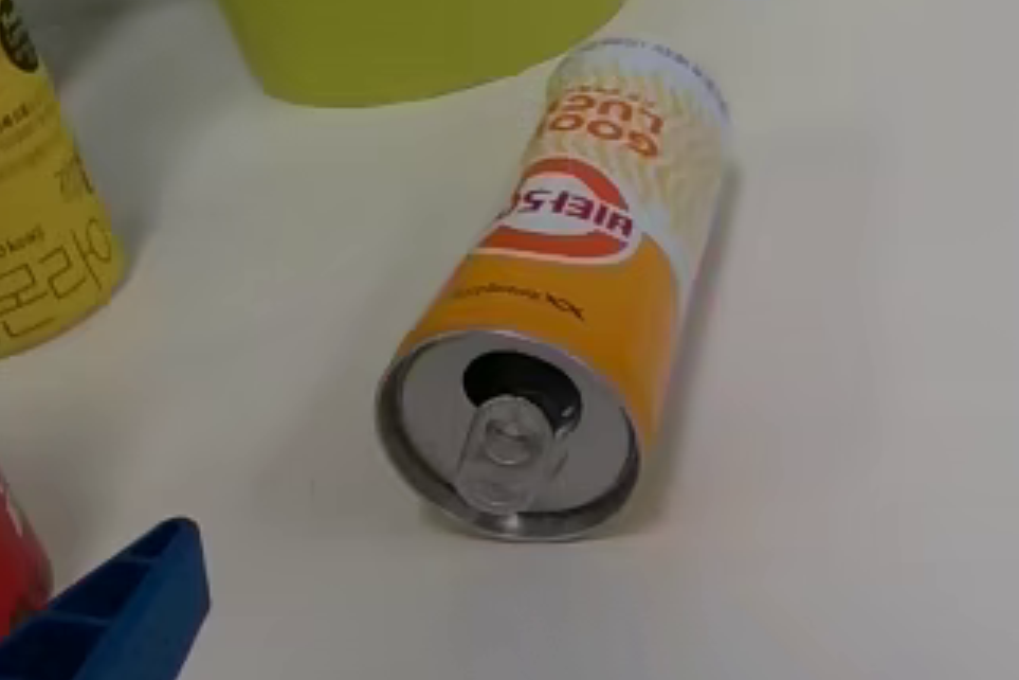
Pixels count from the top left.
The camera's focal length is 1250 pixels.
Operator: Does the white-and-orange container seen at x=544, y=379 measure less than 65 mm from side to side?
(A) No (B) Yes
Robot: B
